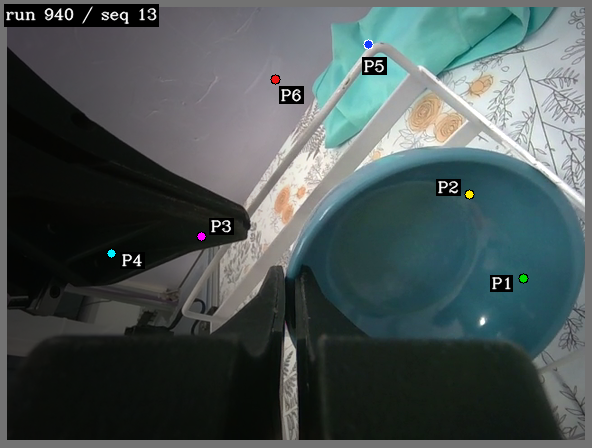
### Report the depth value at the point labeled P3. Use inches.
6.4

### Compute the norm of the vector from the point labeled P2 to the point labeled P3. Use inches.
4.7

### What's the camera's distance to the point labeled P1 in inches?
6.1

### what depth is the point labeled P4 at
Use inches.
6.7

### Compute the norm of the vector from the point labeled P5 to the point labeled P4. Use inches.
15.3

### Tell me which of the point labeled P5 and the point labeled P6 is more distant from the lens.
point labeled P6

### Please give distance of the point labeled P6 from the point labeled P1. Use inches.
20.5

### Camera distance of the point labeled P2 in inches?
6.0

